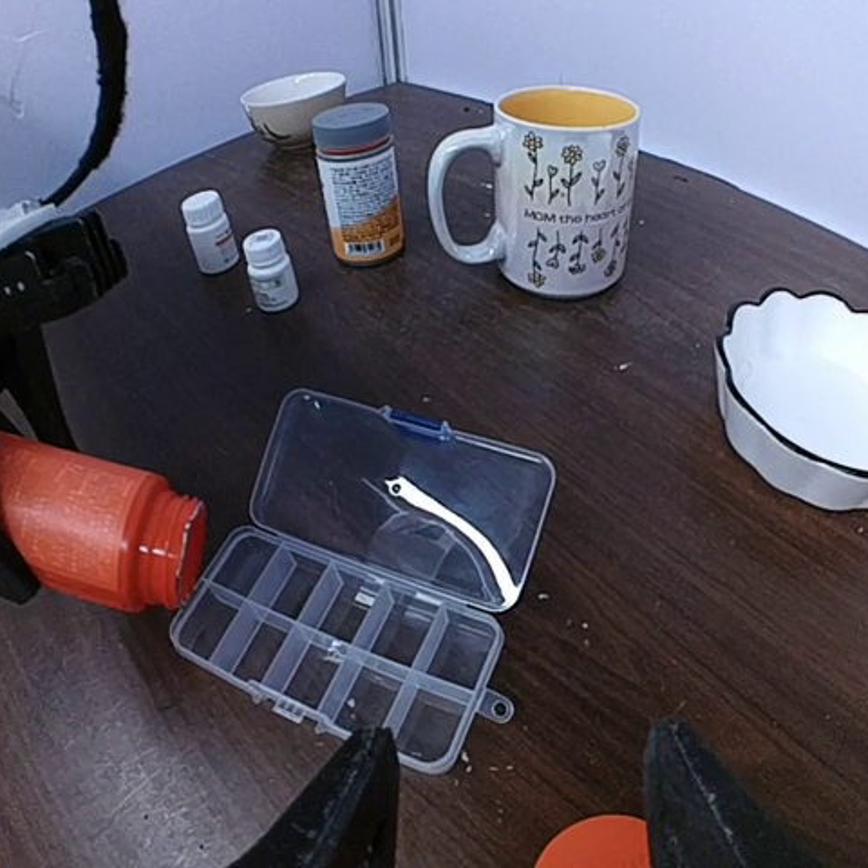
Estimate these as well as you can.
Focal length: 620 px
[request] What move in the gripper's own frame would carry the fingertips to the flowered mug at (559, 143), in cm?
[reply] right 2.4, up 10.5, forward 27.9
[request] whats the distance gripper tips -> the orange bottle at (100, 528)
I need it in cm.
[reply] 15.8
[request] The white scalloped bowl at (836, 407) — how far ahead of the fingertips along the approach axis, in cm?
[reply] 23.0
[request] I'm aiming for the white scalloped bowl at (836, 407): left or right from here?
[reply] right
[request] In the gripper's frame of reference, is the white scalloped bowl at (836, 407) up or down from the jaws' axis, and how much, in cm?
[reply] down 2.7
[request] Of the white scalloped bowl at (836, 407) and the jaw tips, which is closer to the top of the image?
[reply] the white scalloped bowl at (836, 407)
